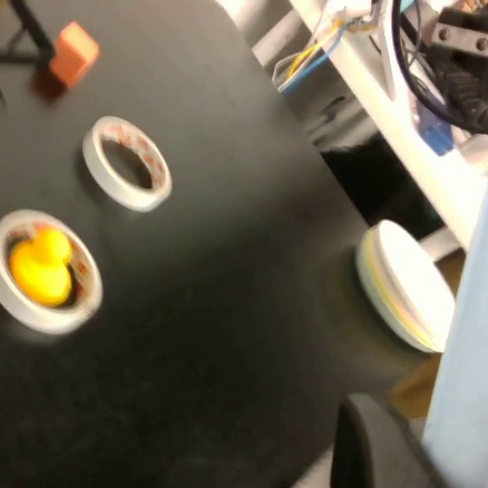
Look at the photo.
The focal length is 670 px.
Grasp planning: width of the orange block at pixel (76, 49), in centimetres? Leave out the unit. 4
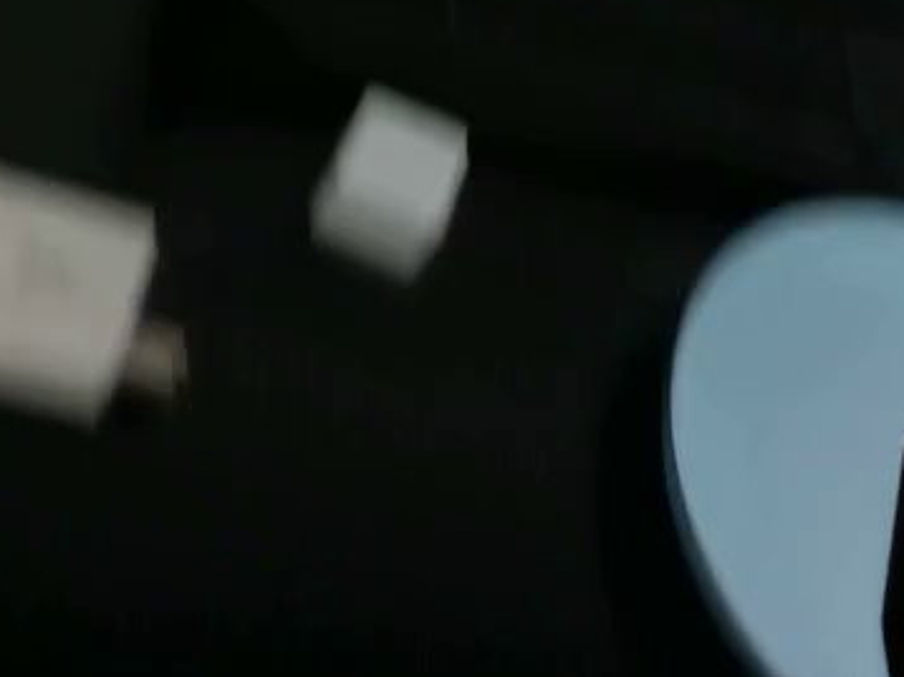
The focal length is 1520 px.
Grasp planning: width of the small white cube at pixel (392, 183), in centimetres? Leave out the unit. 4
